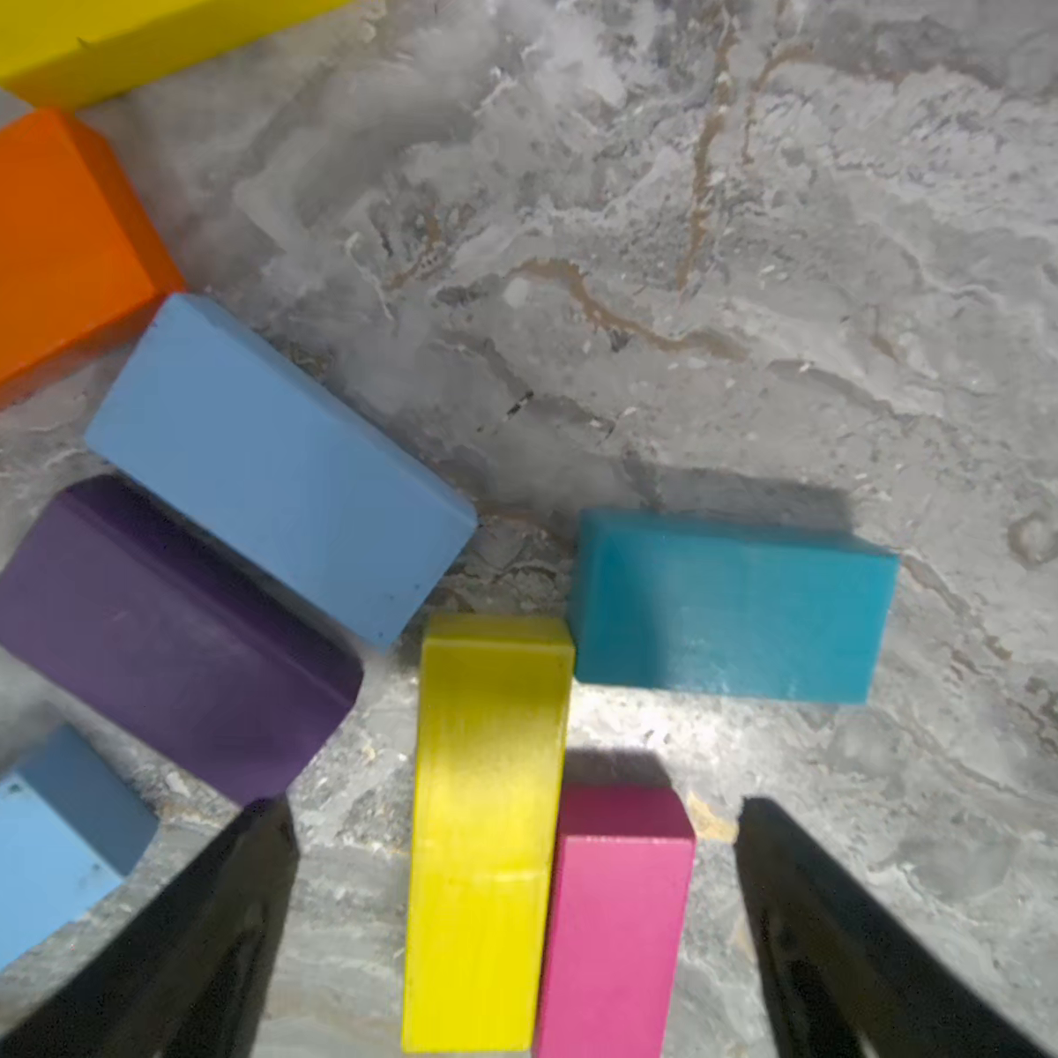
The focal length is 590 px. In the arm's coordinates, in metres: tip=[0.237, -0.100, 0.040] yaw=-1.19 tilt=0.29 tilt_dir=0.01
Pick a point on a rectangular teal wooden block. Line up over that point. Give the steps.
Rectangular teal wooden block: at (711, 607)
Where the gripper would land: (504, 766)
Error right in the picture ≈ 0.039 m
Error up in the picture ≈ 0.028 m
Picture right, in the arm's axes = (cos(yaw), sin(yaw)) = (cos(-1.19), sin(-1.19)) = (0.372, -0.928)
Picture up, in the arm's axes = (-sin(yaw), cos(yaw)) = (0.928, 0.372)
Move = error right × picture right + error up × picture up = 0.039 × (0.372, -0.928) + 0.028 × (0.928, 0.372) = (0.040, -0.026) m
Goal = tip + move = (0.237, -0.100) + (0.040, -0.026) = (0.277, -0.126) m
Distance to move = √(0.040² + (-0.026)²) = 0.048 m
Lined up before moving (within 0.02 m)? 0.048 ≥ 0.02, so no
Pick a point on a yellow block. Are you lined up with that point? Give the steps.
Yellow block: at (494, 663)
Where the gripper would land: (504, 766)
Error right in the picture ≈ -0.002 m
Error up in the picture ≈ 0.020 m
Picture right, in the arm's axes = (cos(yaw), sin(yaw)) = (cos(-1.19), sin(-1.19)) = (0.372, -0.928)
Picture up, in the arm's axes = (-sin(yaw), cos(yaw)) = (0.928, 0.372)
Move = error right × picture right + error up × picture up = -0.002 × (0.372, -0.928) + 0.020 × (0.928, 0.372) = (0.018, 0.009) m
Goal = tip + move = (0.237, -0.100) + (0.018, 0.009) = (0.255, -0.091) m
Distance to move = √(0.018² + 0.009²) = 0.02012 m
Lined up (within 0.02 m)? 0.02012 ≥ 0.02, so no
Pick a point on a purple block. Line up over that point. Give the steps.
Purple block: at (117, 604)
Where the gripper would land: (504, 766)
Error right in the picture ≈ -0.065 m
Error up in the picture ≈ 0.034 m
Picture right, in the arm's axes = (cos(yaw), sin(yaw)) = (cos(-1.19), sin(-1.19)) = (0.372, -0.928)
Picture up, in the arm's axes = (-sin(yaw), cos(yaw)) = (0.928, 0.372)
Move = error right × picture right + error up × picture up = -0.065 × (0.372, -0.928) + 0.034 × (0.928, 0.372) = (0.007, 0.073) m
Goal = tip + move = (0.237, -0.100) + (0.007, 0.073) = (0.244, -0.027) m
Distance to move = √(0.007² + 0.073²) = 0.073 m
Lined up before moving (within 0.02 m)? 0.073 ≥ 0.02, so no
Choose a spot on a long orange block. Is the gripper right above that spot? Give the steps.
Long orange block: at (6, 266)
Where the gripper would land: (504, 766)
Error right in the picture ≈ -0.074 m
Error up in the picture ≈ 0.084 m
Picture right, in the arm's axes = (cos(yaw), sin(yaw)) = (cos(-1.19), sin(-1.19)) = (0.372, -0.928)
Picture up, in the arm's axes = (-sin(yaw), cos(yaw)) = (0.928, 0.372)
Move = error right × picture right + error up × picture up = -0.074 × (0.372, -0.928) + 0.084 × (0.928, 0.372) = (0.050, 0.100) m
Goal = tip + move = (0.237, -0.100) + (0.050, 0.100) = (0.287, 0.000) m
Distance to move = √(0.050² + 0.100²) = 0.112 m
Lined up (within 0.02 m)? 0.112 ≥ 0.02, so no
